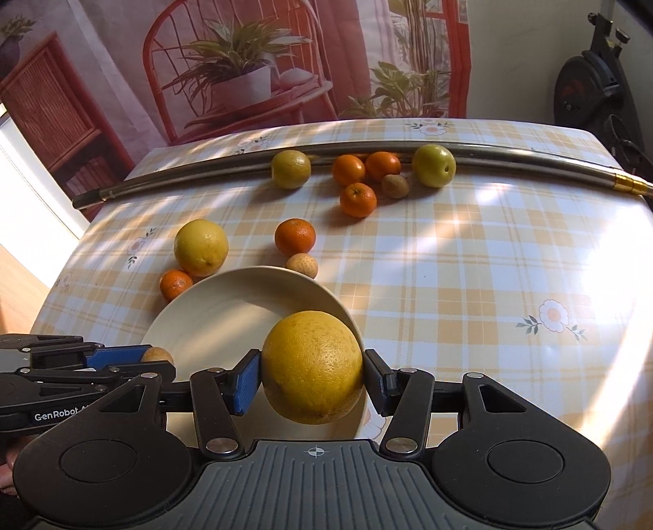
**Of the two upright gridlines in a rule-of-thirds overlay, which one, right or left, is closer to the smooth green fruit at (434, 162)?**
right

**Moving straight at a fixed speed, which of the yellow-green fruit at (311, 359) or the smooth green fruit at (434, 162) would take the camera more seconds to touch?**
the smooth green fruit

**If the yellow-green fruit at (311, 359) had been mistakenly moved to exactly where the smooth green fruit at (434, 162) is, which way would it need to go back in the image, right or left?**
left

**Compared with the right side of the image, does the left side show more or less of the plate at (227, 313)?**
more

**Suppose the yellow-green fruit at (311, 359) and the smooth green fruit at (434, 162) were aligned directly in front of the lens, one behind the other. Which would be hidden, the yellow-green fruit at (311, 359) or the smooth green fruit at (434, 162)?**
the smooth green fruit

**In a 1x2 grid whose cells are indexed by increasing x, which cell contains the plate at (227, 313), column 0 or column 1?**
column 0

